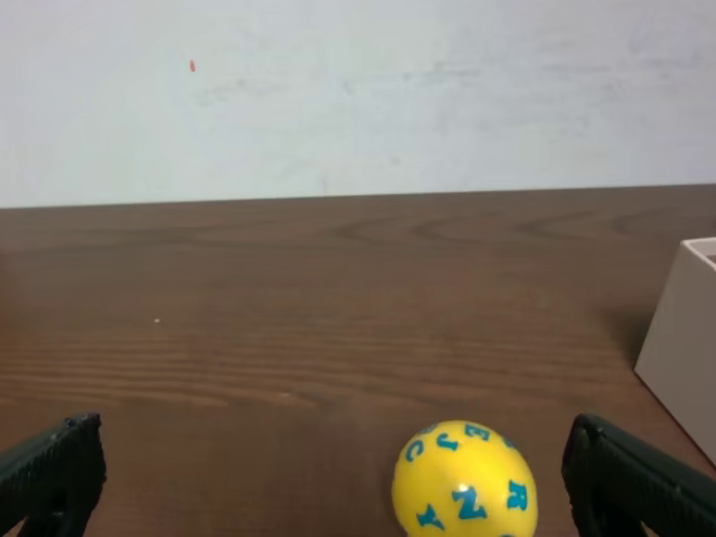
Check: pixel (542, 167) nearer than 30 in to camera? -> yes
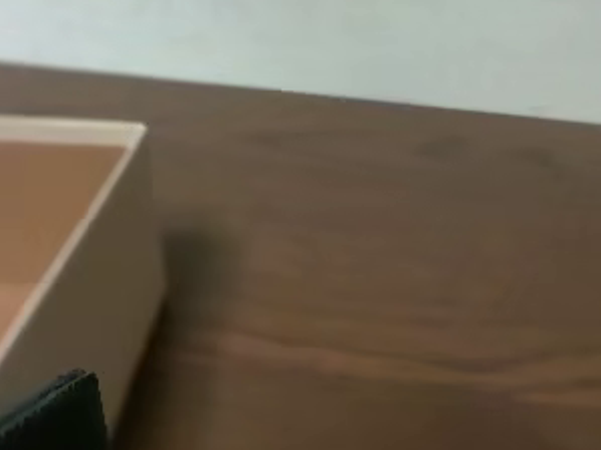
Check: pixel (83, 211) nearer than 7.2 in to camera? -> no
